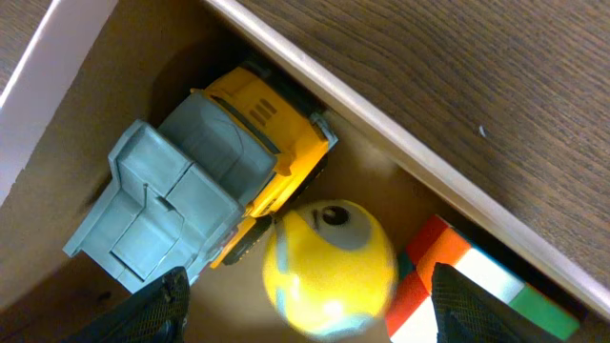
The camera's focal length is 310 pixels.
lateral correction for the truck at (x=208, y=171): left
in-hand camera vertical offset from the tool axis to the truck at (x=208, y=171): up 2.7 cm
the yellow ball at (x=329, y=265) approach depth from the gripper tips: 2.0 cm
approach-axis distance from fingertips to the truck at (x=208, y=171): 2.3 cm
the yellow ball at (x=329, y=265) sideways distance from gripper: right 1.0 cm
